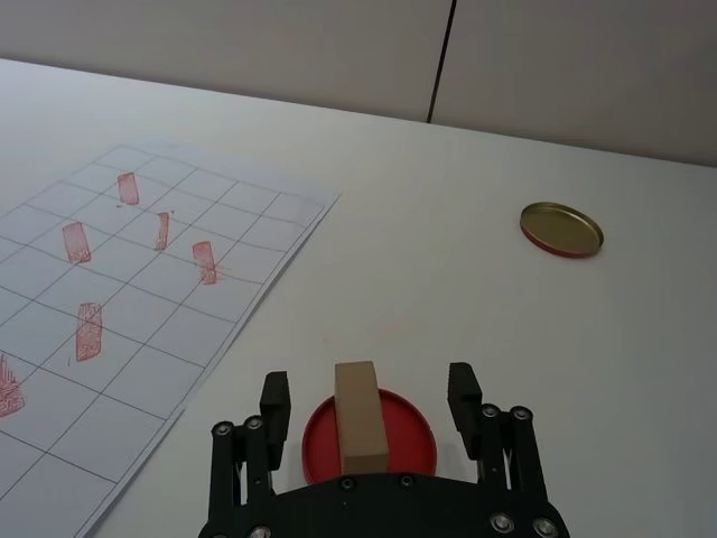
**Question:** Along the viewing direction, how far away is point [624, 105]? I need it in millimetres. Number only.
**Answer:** 444

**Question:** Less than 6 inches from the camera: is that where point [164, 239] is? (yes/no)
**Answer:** No.

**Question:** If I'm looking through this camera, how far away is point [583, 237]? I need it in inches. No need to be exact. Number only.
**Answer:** 14

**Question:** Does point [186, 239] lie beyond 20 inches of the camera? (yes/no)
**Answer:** No.

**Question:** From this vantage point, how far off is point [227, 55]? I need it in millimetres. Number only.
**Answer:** 454

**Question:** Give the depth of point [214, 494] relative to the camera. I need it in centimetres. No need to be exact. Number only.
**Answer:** 12

